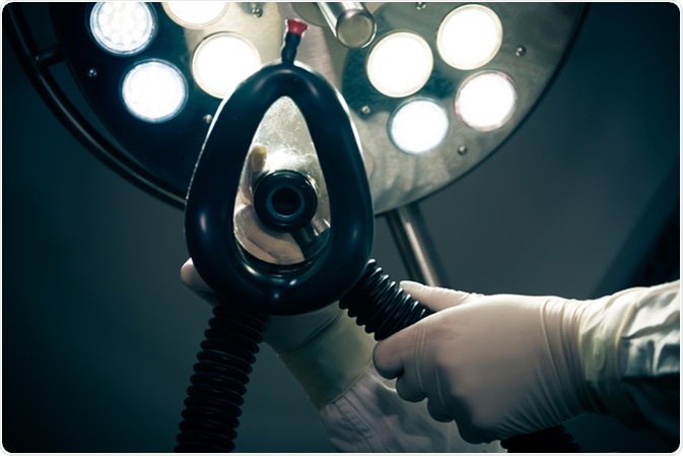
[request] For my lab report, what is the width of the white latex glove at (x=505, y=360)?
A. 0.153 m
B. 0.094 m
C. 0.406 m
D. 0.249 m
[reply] B. 0.094 m
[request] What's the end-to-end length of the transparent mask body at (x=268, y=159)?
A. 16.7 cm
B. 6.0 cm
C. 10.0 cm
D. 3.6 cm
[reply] C. 10.0 cm
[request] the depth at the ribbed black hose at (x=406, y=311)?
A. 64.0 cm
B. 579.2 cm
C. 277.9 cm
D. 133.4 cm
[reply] A. 64.0 cm
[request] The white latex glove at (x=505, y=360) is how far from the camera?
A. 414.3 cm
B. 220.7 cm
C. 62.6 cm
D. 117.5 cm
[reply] C. 62.6 cm
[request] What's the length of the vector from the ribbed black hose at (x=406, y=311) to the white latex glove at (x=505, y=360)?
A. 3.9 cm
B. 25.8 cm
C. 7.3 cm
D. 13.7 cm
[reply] C. 7.3 cm
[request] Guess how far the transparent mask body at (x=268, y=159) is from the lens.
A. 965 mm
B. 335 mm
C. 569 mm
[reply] C. 569 mm
